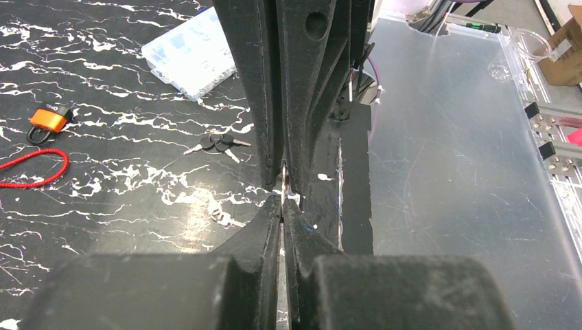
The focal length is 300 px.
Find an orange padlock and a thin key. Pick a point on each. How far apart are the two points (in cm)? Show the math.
Orange padlock: pixel (53, 115), depth ~ 47.1 cm
Thin key: pixel (227, 139), depth ~ 51.5 cm
Difference in the image plane ~ 27.4 cm
Depth difference = 51.5 - 47.1 = 4.4 cm
Total distance = sqrt(difference in the image plane**2 + depth difference**2) = sqrt(27.4**2 + 4.4**2) = 27.8 cm
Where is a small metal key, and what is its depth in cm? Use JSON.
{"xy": [206, 144], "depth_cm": 50.6}
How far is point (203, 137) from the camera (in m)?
0.517
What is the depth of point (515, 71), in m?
0.738
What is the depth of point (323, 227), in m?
0.475
